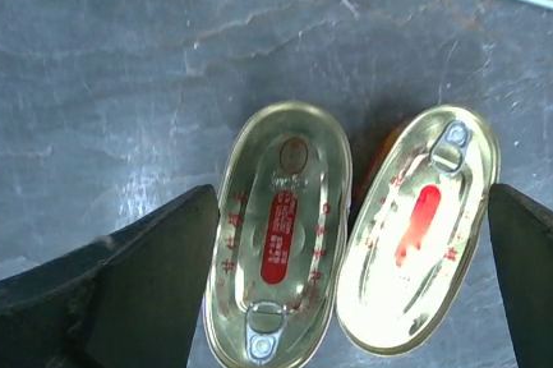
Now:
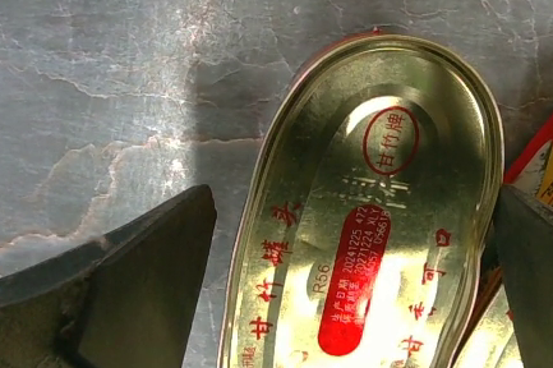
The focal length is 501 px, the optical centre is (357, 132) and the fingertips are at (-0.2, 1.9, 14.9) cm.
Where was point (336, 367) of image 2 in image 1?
[272, 291]
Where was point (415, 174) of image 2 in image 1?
[308, 172]
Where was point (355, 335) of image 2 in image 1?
[282, 270]
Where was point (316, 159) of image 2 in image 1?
[254, 168]
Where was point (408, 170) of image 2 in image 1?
[304, 171]
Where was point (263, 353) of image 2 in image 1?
[229, 283]
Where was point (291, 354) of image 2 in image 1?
[246, 283]
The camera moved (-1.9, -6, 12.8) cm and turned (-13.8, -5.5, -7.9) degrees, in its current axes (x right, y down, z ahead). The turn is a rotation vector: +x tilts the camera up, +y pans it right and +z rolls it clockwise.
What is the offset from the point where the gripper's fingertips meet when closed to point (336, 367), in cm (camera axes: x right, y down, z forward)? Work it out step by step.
Same point in image 1: (272, 291)
Lens distortion: small
With the camera's turn undone = (272, 291) rotated by (13.8, 5.5, 7.9) degrees = (312, 155)
Disparity in y = 155 - 367 = -212 px
Pixels from centre = 155 - 132 = 23 px
Depth = (focal length * move down - pixels from centre * move ahead) / disparity = (501 * (-6) - 23 * 12.8) / (-212) = (-3006 - 294.4) / (-212) = -3300.4 / (-212) = 15.6 cm
Right of the camera = (x - centre x) * depth / focal length = (336 - 357) * 15.6 / 501 = -0.7 cm
Down from the camera = (y - centre y) * depth / focal length = (367 - 132) * 15.6 / 501 = 7.3 cm
From the fingertips = (right, down, depth) - fingertips = (-0.7, 7.3, 15.6) - (-0.2, 1.9, 14.9) = (-0.5, 5.4, 0.7) cm
Between the fingers? no
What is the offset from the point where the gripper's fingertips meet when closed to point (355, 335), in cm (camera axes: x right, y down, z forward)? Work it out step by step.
Same point in image 1: (282, 270)
Lens distortion: small
With the camera's turn undone = (282, 270) rotated by (13.8, 5.5, 7.9) degrees = (323, 138)
Disparity in y = 138 - 335 = -197 px
Pixels from centre = 138 - 132 = 6 px
Depth = (focal length * move down - pixels from centre * move ahead) / disparity = (501 * (-6) - 6 * 12.8) / (-197) = (-3006 - 76.8) / (-197) = -3082.8 / (-197) = 15.6 cm
Right of the camera = (x - centre x) * depth / focal length = (355 - 357) * 15.6 / 501 = -0.1 cm
Down from the camera = (y - centre y) * depth / focal length = (335 - 132) * 15.6 / 501 = 6.3 cm
From the fingertips = (right, down, depth) - fingertips = (-0.1, 6.3, 15.6) - (-0.2, 1.9, 14.9) = (0.1, 4.4, 0.7) cm
Between the fingers? no
